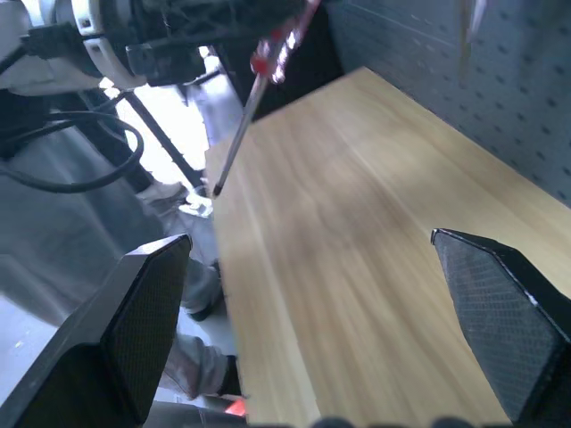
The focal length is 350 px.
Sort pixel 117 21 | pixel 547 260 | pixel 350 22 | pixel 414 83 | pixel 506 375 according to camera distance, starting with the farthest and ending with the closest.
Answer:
pixel 350 22
pixel 414 83
pixel 547 260
pixel 117 21
pixel 506 375

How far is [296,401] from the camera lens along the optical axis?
25.5 cm

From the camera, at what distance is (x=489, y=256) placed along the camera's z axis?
7.7 centimetres

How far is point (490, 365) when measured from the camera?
77 mm

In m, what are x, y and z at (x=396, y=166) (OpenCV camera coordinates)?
(0.123, -0.050, 0.373)

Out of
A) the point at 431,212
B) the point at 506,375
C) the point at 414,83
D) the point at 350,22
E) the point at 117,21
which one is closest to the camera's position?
the point at 506,375

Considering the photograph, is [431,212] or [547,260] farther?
[431,212]

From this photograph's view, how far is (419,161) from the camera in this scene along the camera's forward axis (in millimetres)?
364

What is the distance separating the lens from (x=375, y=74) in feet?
1.70

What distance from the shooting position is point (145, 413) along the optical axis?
0.236ft

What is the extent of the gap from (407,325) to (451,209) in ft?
0.38

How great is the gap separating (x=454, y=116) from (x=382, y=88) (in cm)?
14.3

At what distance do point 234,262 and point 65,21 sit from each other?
0.812 ft

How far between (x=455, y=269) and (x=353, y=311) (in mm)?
202

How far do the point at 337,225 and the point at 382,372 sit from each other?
146 millimetres

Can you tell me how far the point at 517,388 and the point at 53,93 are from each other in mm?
308

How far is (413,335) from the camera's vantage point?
253 mm

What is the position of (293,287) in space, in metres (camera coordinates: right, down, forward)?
(0.013, 0.068, 0.322)

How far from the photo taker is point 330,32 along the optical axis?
2.036ft

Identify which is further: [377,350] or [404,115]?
[404,115]

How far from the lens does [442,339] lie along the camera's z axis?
0.24m

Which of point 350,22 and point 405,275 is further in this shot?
point 350,22

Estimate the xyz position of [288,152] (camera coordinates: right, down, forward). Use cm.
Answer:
(1.1, -8.1, 47.1)
